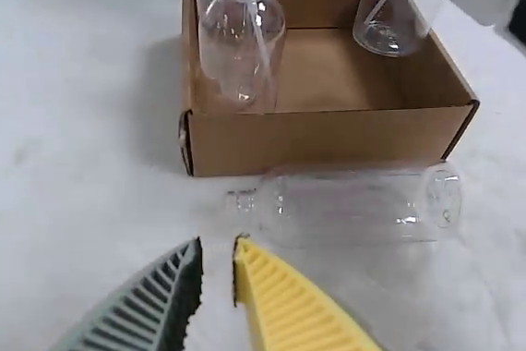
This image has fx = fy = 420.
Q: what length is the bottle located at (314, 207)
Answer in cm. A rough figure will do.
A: 13
